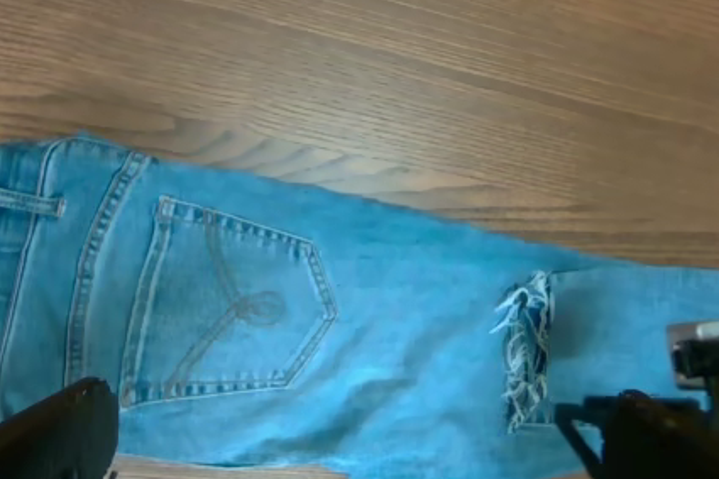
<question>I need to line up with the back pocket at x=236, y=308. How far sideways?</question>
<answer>For the back pocket at x=236, y=308: 97 mm left.</answer>
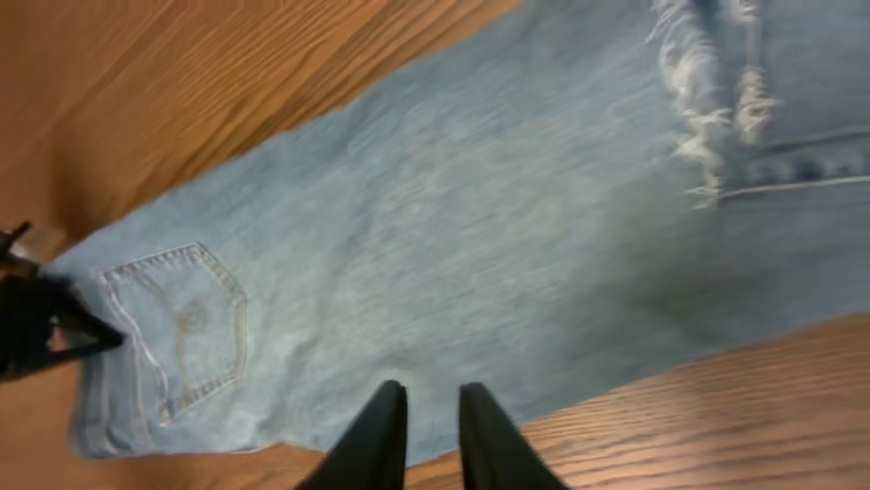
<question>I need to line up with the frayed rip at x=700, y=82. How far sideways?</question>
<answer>For the frayed rip at x=700, y=82: 122 mm right.</answer>
